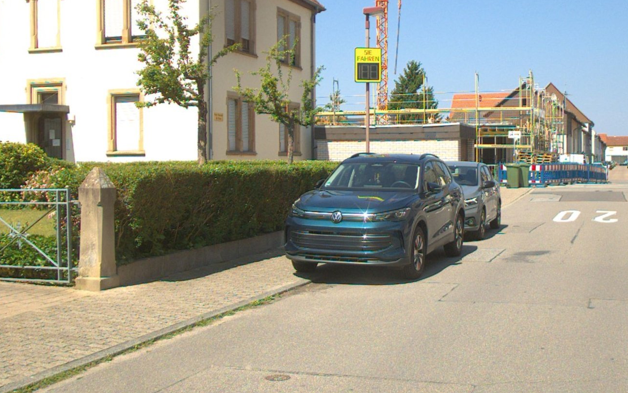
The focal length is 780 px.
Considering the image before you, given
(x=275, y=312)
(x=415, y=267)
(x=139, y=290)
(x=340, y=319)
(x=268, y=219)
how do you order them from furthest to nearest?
(x=268, y=219) → (x=415, y=267) → (x=139, y=290) → (x=275, y=312) → (x=340, y=319)

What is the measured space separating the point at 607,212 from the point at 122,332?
58.4 ft

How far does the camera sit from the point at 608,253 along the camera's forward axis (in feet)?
42.3

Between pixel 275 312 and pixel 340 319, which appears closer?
pixel 340 319

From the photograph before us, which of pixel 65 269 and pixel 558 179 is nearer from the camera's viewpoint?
pixel 65 269

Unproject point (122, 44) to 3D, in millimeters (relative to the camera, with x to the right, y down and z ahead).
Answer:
(-6287, -4760, 26177)

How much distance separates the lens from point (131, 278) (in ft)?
32.0

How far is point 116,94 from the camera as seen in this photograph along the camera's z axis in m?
26.5

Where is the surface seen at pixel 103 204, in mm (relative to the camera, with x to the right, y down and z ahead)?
(-2428, 81, 9278)

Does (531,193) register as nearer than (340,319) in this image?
No

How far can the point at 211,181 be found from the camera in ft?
36.8

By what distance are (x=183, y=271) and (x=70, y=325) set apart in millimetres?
3261

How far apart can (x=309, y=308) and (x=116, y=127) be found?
760 inches

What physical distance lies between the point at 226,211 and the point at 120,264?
2.42 m

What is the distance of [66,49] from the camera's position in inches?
1065

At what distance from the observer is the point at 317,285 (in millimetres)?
10320

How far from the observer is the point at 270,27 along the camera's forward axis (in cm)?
2988

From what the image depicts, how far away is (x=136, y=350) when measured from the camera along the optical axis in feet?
22.4

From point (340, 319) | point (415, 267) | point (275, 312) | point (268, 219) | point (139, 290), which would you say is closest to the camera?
point (340, 319)

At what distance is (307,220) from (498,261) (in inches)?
140

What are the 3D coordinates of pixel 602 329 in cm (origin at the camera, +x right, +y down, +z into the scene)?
(270, 119, 722)

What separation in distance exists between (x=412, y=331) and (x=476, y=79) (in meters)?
38.5

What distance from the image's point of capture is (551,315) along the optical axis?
7.90 metres
